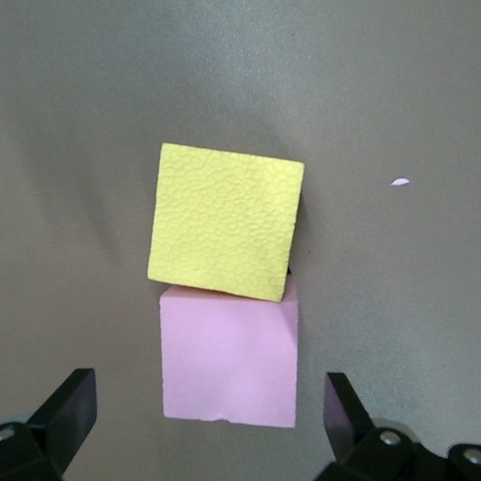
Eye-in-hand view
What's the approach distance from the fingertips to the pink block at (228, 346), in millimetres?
13 mm
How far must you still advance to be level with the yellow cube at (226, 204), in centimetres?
0.7 cm
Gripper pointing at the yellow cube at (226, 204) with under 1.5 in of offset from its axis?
no
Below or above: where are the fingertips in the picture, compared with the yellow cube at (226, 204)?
below
